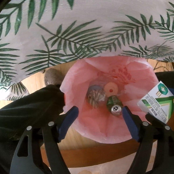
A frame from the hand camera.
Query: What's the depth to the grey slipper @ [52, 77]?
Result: 41.9 cm.
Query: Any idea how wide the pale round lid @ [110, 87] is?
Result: 7.7 cm.
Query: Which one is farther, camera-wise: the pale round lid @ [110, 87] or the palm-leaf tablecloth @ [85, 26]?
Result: The pale round lid.
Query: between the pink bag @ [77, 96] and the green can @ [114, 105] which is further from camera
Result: The green can.
